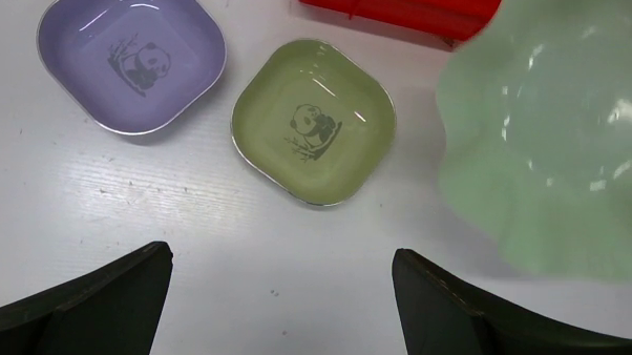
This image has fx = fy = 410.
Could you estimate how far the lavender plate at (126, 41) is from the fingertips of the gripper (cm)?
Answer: Roughly 34.1 cm.
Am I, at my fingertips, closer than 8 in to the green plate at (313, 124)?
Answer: No.
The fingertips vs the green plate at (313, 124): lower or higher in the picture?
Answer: Lower.
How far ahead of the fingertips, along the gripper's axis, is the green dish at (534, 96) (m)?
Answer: Roughly 0.157 m.
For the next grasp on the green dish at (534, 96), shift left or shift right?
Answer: Right.
